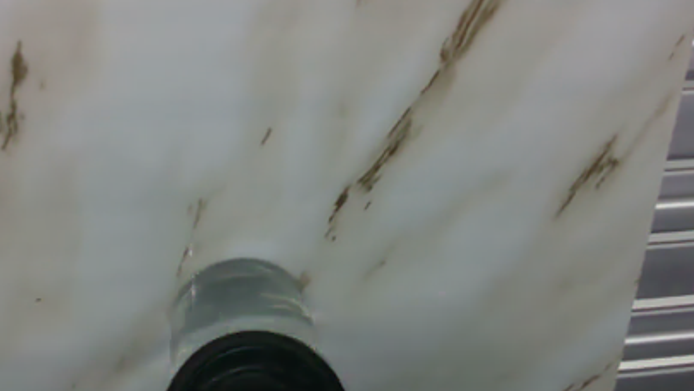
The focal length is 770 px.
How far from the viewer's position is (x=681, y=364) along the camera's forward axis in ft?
1.440

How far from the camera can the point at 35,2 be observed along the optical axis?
0.284 m

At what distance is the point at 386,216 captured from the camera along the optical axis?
357mm

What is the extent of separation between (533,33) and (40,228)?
224 millimetres

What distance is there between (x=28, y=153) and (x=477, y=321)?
0.228 meters

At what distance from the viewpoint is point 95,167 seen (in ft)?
1.042

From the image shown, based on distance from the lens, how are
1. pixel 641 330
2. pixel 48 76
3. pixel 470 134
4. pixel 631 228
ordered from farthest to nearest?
pixel 641 330, pixel 631 228, pixel 470 134, pixel 48 76

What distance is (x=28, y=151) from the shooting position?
1.013ft

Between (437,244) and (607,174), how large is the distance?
3.27 inches

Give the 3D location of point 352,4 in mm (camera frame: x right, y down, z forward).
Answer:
(2, -75, 309)

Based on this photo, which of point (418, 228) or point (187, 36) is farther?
point (418, 228)

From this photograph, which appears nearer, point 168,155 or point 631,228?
point 168,155

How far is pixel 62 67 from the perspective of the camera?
0.297 metres

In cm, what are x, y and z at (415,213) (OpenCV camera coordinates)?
(3.1, 0.8, 35.9)

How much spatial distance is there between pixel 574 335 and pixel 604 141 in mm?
108

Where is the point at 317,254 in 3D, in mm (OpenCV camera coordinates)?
(-13, 27, 358)

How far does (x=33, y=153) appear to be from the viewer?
0.309 metres

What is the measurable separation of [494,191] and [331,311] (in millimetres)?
95

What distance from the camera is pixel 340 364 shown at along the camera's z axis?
0.390 meters

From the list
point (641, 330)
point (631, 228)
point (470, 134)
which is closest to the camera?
point (470, 134)

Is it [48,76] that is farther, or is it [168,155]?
[168,155]

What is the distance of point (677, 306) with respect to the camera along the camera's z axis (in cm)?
41.9

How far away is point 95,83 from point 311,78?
87 millimetres
